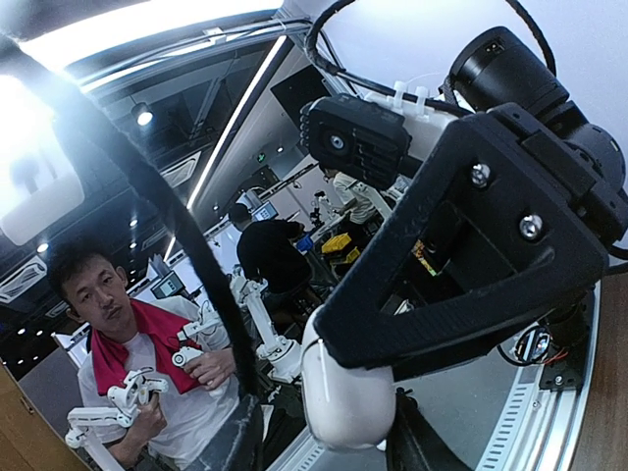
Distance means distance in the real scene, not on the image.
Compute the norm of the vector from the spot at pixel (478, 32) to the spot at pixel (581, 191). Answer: about 50.9 cm
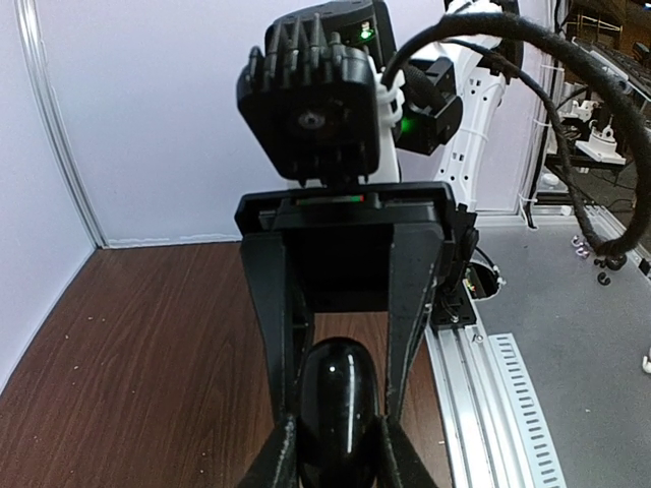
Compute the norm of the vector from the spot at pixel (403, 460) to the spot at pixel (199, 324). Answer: about 48.7 cm
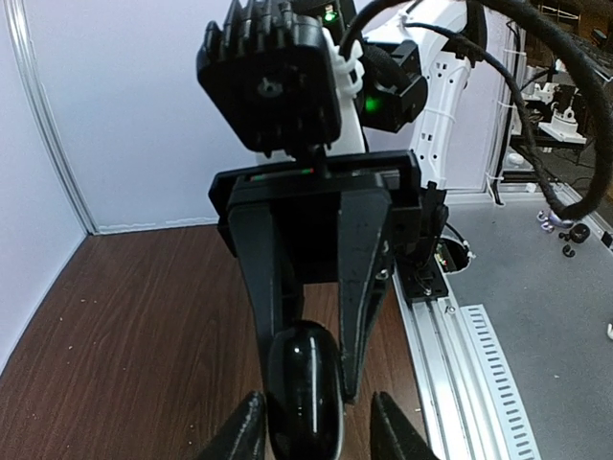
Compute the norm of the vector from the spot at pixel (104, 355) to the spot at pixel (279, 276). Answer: about 45.8 cm
